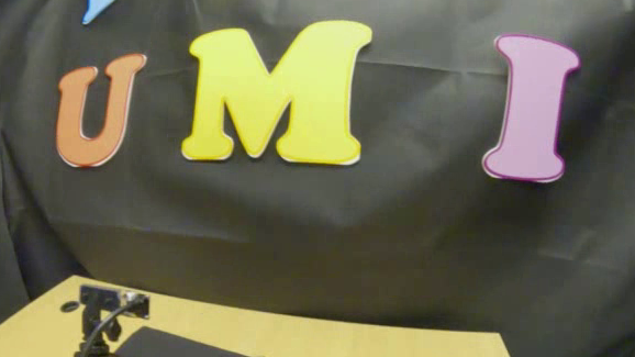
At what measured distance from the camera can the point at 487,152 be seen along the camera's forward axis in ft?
1.810

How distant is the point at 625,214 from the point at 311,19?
2.426ft

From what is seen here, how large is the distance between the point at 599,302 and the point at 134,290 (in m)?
1.087

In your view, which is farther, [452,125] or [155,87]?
[155,87]

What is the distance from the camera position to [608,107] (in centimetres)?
49.3

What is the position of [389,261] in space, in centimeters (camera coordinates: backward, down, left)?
(-61.7, 17.3, -13.2)

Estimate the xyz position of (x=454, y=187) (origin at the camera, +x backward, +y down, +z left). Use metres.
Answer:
(-0.571, 0.011, -0.232)

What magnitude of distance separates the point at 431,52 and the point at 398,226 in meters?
0.361

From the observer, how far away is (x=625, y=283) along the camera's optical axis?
487 millimetres

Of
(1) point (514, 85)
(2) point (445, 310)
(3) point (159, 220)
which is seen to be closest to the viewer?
(1) point (514, 85)

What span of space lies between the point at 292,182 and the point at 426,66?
328mm

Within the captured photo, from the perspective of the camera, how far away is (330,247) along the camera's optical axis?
629mm

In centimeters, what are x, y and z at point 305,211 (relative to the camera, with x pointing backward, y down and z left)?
(-62.4, 6.6, 2.1)

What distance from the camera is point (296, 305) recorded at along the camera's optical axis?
67.9 cm

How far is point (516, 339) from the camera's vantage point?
585 mm

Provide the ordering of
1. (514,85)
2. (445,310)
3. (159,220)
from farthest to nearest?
(159,220), (445,310), (514,85)

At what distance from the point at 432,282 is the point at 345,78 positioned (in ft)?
1.507

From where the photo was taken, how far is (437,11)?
560 mm

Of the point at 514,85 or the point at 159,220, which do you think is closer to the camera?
the point at 514,85

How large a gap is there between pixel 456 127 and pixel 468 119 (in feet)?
0.092

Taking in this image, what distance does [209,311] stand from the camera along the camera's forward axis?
69.3cm

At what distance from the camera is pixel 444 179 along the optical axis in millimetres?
571
